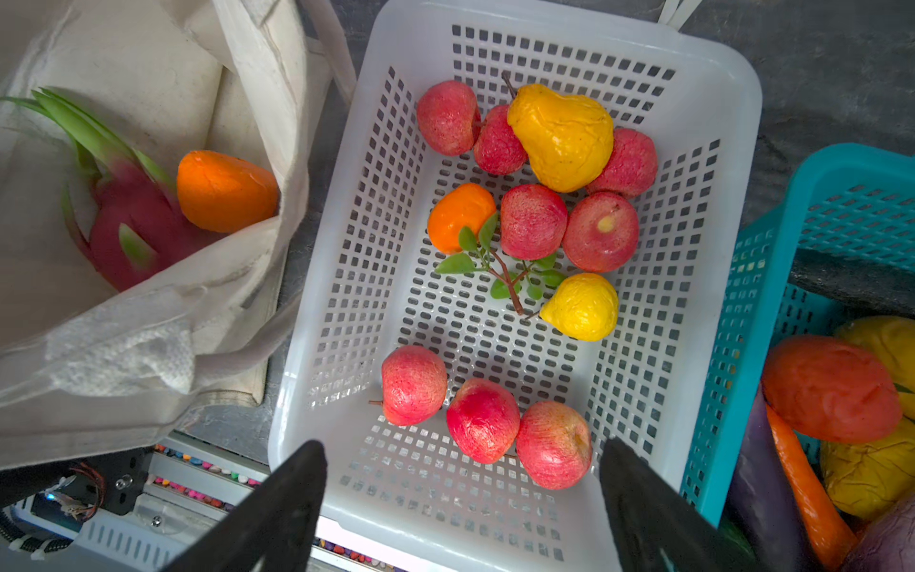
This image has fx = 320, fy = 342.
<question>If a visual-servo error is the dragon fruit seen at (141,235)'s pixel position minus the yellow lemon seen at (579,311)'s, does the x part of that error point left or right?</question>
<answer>Left</answer>
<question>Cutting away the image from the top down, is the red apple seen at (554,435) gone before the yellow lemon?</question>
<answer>No</answer>
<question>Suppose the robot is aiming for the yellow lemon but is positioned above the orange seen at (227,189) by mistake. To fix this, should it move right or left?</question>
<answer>Right</answer>
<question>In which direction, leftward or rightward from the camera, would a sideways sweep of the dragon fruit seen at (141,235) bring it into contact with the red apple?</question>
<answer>Rightward</answer>
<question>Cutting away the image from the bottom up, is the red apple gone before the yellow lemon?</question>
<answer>Yes</answer>
